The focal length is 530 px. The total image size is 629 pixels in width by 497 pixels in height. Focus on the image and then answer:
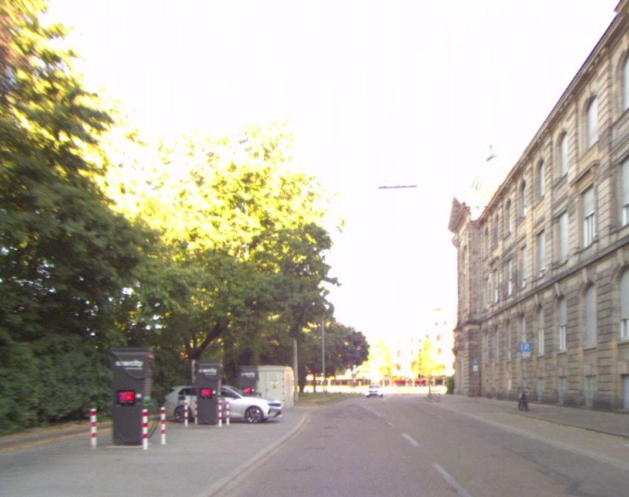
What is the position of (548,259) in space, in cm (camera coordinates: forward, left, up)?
(3002, -1323, -64)

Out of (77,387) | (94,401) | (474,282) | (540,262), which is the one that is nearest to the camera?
(77,387)

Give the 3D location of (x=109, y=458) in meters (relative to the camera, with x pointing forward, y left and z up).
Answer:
(11.21, 4.46, -4.53)

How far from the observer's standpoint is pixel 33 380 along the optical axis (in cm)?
1463

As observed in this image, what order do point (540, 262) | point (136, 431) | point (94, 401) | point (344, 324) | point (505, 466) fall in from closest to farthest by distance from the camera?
1. point (505, 466)
2. point (136, 431)
3. point (94, 401)
4. point (540, 262)
5. point (344, 324)

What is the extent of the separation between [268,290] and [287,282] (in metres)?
2.86

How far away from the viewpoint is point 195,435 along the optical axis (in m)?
15.9

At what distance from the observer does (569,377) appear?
82.7 ft

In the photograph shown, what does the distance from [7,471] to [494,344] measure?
125 feet

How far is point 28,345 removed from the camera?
17050 millimetres

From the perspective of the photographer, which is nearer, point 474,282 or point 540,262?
point 540,262

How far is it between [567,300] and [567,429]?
37.2 feet

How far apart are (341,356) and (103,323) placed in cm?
4707

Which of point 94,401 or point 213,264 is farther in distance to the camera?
point 213,264

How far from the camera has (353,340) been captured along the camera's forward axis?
233ft

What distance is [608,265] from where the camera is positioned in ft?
72.8

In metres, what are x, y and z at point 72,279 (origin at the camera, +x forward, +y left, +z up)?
(16.86, 7.20, -1.04)

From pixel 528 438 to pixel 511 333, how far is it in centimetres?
2271

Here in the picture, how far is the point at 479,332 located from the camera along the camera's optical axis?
46.1 metres

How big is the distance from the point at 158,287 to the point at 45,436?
6276 mm

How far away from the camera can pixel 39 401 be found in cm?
1483

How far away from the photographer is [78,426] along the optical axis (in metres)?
16.7

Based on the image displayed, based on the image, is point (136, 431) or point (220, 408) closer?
point (136, 431)
